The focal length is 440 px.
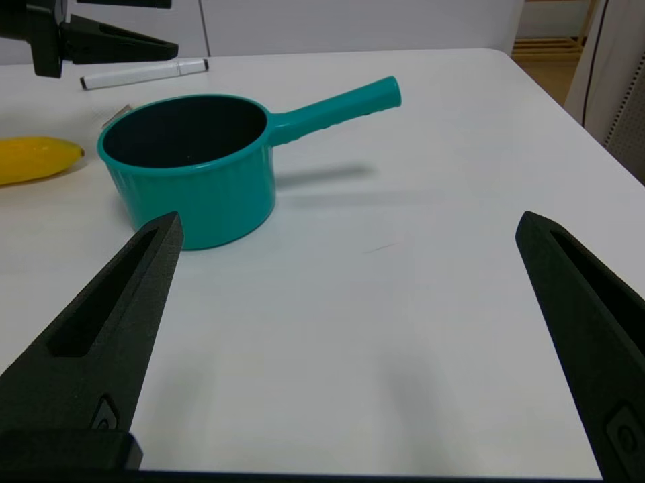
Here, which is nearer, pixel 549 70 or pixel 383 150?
pixel 383 150

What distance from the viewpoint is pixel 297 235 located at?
314mm

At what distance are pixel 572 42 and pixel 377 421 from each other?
2.72m

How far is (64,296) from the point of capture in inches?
10.76

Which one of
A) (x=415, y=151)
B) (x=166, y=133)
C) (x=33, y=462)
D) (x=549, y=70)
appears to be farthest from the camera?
(x=549, y=70)

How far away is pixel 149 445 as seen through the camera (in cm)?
20.5

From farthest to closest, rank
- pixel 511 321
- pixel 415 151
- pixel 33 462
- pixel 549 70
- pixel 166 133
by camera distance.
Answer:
pixel 549 70, pixel 415 151, pixel 166 133, pixel 511 321, pixel 33 462

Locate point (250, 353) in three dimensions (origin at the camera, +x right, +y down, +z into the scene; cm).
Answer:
(-4.0, 6.3, 24.1)

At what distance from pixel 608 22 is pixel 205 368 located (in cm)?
126.8

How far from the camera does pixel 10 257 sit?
298mm

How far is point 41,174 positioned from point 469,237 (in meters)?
0.35

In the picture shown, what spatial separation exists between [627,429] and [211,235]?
0.821 feet

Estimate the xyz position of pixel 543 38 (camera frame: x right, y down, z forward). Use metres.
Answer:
(1.172, -1.082, 2.340)

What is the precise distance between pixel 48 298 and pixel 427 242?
0.26 metres

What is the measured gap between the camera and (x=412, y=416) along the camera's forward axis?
8.49 inches

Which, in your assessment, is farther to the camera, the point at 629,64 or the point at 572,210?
the point at 629,64

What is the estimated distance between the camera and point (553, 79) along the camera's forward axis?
2046 mm

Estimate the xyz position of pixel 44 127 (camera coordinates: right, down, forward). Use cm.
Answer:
(-29.7, -12.2, 45.1)

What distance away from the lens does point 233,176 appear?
10.60 inches

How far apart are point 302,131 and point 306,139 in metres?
0.12

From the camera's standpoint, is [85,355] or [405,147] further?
[405,147]

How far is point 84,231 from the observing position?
1.051 ft

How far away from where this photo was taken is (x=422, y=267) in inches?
11.41
